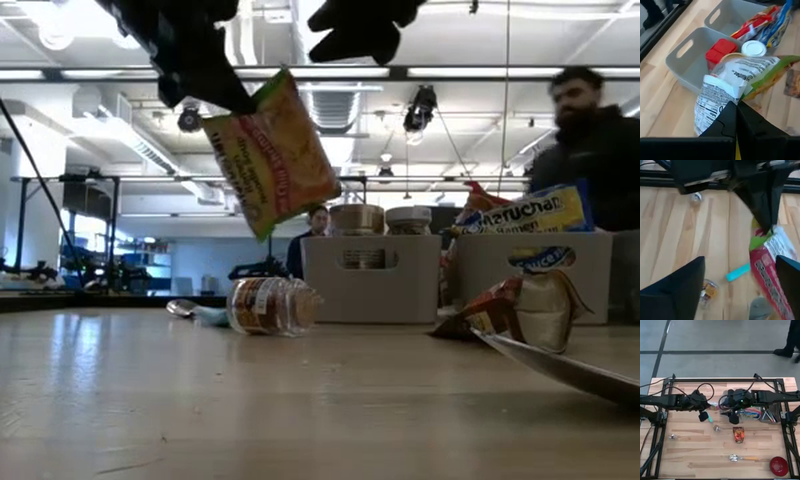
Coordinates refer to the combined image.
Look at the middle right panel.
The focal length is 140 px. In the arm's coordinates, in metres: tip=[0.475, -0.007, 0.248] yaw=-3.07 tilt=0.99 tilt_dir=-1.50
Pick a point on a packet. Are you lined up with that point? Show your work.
Packet: pixel (770, 266)
Going straight down, the gripper lands at: (733, 314)
Offset right in the picture ~ 0.032 m
Offset up in the picture ~ 0.015 m
Picture right, in the arm's axes = (cos(yaw), sin(yaw)) = (cos(-3.07), sin(-3.07)) = (-0.997, -0.072)
Picture up, in the arm's axes = (-sin(yaw), cos(yaw)) = (0.072, -0.997)
Move = offset right * picture right + offset up * picture up = 0.032 * (-0.997, -0.072) + 0.015 * (0.072, -0.997) = (-0.031, -0.017) m
Goal = tip + move = (0.475, -0.007) + (-0.031, -0.017) = (0.444, -0.024) m
Distance to move = sqrt((-0.031)**2 + (-0.017)**2) = 0.035 m
Lined up (within 0.02 m)? 0.035 >= 0.02, so no
